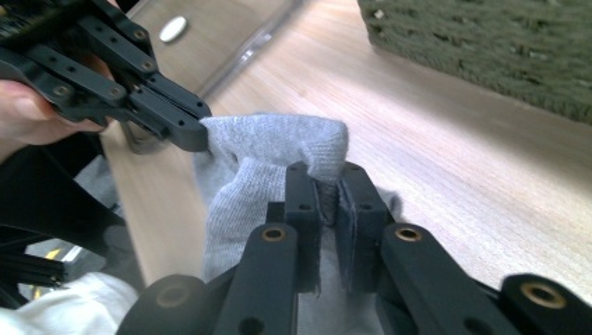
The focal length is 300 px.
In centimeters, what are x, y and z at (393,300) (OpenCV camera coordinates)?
(2.2, 3.0, 6.8)

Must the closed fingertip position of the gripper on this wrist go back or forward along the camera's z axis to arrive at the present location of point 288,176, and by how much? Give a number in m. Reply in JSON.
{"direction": "back", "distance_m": 0.017}

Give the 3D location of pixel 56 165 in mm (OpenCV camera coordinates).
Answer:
(-300, -1, 378)

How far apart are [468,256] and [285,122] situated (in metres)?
0.09

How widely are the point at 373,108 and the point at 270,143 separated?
0.07 meters

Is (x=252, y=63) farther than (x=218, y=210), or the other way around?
(x=252, y=63)

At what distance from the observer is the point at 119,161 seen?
26.1cm

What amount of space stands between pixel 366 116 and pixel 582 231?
0.326 feet

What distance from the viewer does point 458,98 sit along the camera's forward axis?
14.6 cm

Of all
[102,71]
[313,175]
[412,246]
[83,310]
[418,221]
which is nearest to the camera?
[412,246]

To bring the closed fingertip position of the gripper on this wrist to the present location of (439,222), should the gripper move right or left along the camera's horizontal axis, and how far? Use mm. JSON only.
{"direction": "right", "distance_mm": 50}

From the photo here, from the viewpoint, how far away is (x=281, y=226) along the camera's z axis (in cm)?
7.0

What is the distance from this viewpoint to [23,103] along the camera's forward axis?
14.1 centimetres

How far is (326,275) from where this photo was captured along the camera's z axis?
95mm

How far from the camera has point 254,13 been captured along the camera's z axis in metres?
0.28

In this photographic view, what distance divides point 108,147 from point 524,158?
312 mm

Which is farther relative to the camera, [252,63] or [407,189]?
[252,63]

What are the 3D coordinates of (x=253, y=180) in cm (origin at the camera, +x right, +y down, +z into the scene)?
(-1.6, 0.5, 11.5)

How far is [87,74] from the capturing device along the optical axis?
0.482 ft

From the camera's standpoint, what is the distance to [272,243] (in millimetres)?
65

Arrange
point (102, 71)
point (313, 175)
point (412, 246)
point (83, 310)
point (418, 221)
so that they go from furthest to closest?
point (83, 310), point (102, 71), point (418, 221), point (313, 175), point (412, 246)

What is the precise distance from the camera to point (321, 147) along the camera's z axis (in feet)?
0.32

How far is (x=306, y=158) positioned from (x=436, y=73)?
0.333ft

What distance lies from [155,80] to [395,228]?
0.14 metres

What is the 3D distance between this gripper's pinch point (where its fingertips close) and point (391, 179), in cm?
4.7

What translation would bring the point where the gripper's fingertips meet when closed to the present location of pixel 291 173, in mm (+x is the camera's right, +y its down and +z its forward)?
(-10, -4, -15)

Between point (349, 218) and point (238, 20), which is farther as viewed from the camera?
point (238, 20)
